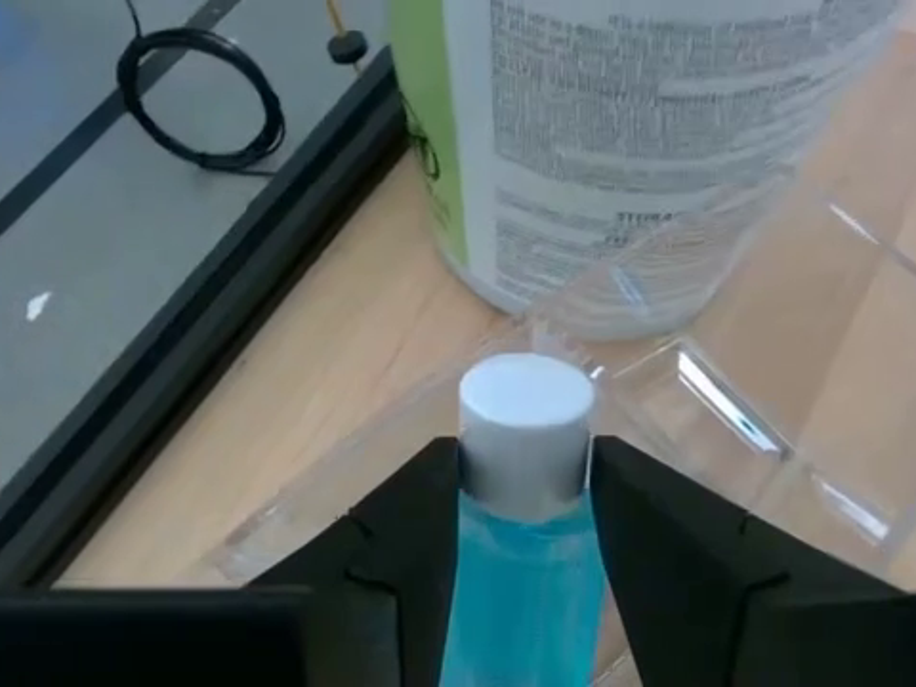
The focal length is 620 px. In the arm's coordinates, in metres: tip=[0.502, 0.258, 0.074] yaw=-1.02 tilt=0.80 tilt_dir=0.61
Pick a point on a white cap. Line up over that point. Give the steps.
White cap: at (521, 418)
Where the gripper would land: (521, 457)
Error right in the image ≈ 0.000 m
Error up in the image ≈ 0.002 m
Image right, in the arm's axes = (cos(yaw), sin(yaw)) = (cos(-1.02), sin(-1.02)) = (0.523, -0.852)
Image up, in the arm's axes = (-sin(yaw), cos(yaw)) = (0.852, 0.523)
Move = error right · image right + error up · image up = 0.000 · (0.523, -0.852) + 0.002 · (0.852, 0.523) = (0.002, 0.001) m
New position = tip + move = (0.502, 0.258) + (0.002, 0.001) = (0.504, 0.259) m
Distance to move = √(0.002² + 0.001²) = 0.002 m
Lined up to begin with (within 0.02 m)? 0.002 < 0.02, so yes
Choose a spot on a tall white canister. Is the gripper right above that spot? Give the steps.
Tall white canister: at (651, 134)
Where the gripper would land: (521, 457)
Error right in the image ≈ 0.023 m
Error up in the image ≈ 0.049 m
Image right, in the arm's axes = (cos(yaw), sin(yaw)) = (cos(-1.02), sin(-1.02)) = (0.523, -0.852)
Image up, in the arm's axes = (-sin(yaw), cos(yaw)) = (0.852, 0.523)
Move = error right · image right + error up · image up = 0.023 · (0.523, -0.852) + 0.049 · (0.852, 0.523) = (0.054, 0.006) m
New position = tip + move = (0.502, 0.258) + (0.054, 0.006) = (0.556, 0.264) m
Distance to move = √(0.054² + 0.006²) = 0.054 m
Lined up (within 0.02 m)? 0.054 ≥ 0.02, so no
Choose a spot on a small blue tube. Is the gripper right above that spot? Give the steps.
Small blue tube: at (518, 544)
Where the gripper would land: (521, 457)
Error right in the image ≈ -0.002 m
Error up in the image ≈ -0.014 m
Image right, in the arm's axes = (cos(yaw), sin(yaw)) = (cos(-1.02), sin(-1.02)) = (0.523, -0.852)
Image up, in the arm's axes = (-sin(yaw), cos(yaw)) = (0.852, 0.523)
Move = error right · image right + error up · image up = -0.002 · (0.523, -0.852) + (-0.014) · (0.852, 0.523) = (-0.013, -0.006) m
New position = tip + move = (0.502, 0.258) + (-0.013, -0.006) = (0.489, 0.252) m
Distance to move = √((-0.013)² + (-0.006)²) = 0.014 m
Lined up (within 0.02 m)? 0.014 < 0.02, so yes
